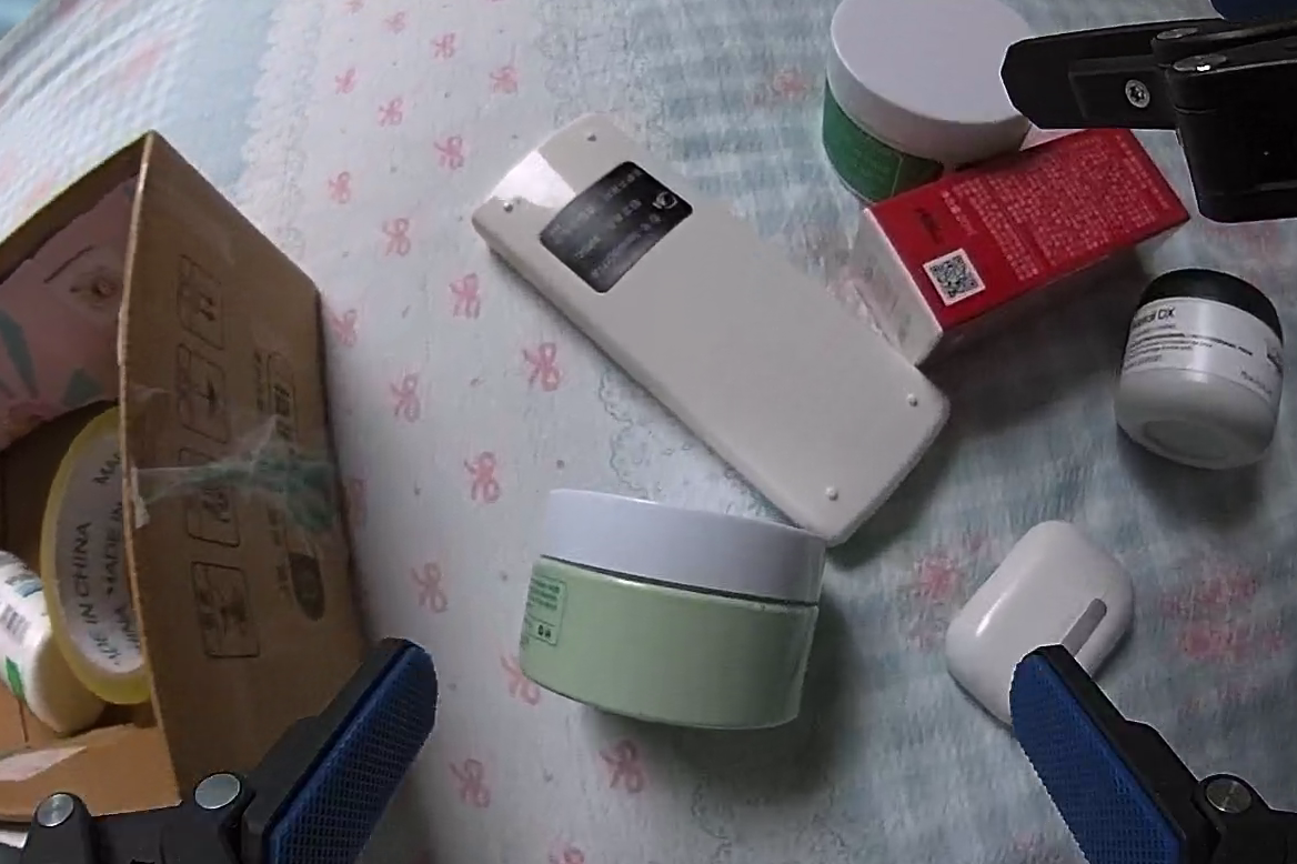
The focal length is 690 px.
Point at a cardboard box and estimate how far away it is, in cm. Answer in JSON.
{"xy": [963, 252], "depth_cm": 18.2}
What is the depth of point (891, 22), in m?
0.185
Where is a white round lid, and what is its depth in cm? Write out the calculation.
Location: (605, 532)
Opposite edges: (544, 523), (823, 569)
Size in pixels = √((823 − 544)² + (569 − 523)²) = 283 px
Real size ≈ 6.3 cm
Distance = focal length × real size / size in pixels = 690 × 6.3 / 283 = 15.4 cm
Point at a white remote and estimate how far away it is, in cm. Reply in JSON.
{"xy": [747, 352], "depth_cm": 21.0}
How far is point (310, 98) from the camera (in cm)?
25.4
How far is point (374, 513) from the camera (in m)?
0.210
